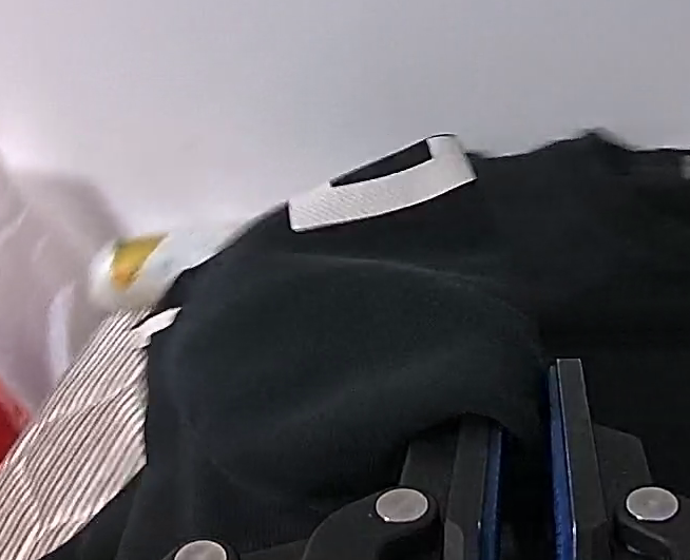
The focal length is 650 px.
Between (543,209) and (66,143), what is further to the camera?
(66,143)

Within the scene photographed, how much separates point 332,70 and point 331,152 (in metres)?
0.059

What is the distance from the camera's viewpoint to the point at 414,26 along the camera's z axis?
34.9cm

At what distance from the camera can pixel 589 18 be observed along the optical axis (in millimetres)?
307

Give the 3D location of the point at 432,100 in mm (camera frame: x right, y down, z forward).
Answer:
(50, -106, 374)

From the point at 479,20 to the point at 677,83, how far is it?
4.59 inches

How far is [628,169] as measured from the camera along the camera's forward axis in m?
0.300

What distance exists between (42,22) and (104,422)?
32.2cm

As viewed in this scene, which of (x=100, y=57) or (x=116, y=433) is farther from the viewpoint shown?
(x=100, y=57)

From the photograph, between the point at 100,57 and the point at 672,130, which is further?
the point at 100,57

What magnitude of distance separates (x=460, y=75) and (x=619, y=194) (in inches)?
4.86

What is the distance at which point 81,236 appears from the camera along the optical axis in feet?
1.868

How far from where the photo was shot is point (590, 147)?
0.316m

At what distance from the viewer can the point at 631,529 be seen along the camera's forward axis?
7.4 centimetres

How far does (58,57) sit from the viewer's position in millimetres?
480

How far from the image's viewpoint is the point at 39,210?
0.550 m

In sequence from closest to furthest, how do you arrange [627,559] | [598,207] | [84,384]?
[627,559] → [598,207] → [84,384]

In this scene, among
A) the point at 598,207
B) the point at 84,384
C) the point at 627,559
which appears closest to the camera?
the point at 627,559

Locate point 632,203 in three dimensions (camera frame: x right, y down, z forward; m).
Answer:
(0.134, -0.036, 0.282)

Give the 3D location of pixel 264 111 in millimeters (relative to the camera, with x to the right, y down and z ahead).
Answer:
(-57, -109, 422)

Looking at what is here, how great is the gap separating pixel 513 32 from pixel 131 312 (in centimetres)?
35.1

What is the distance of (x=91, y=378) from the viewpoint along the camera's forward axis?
432 millimetres

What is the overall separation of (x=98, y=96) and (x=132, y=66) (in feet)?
0.180
